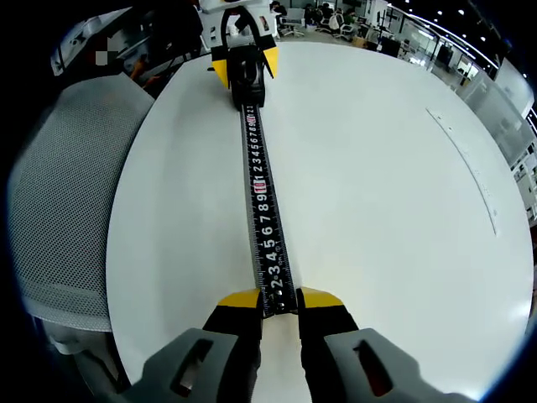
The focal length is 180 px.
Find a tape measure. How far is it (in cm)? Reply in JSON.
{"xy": [267, 243], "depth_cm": 12.9}
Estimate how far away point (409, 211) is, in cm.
14.8
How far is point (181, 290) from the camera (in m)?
0.127
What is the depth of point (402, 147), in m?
0.186
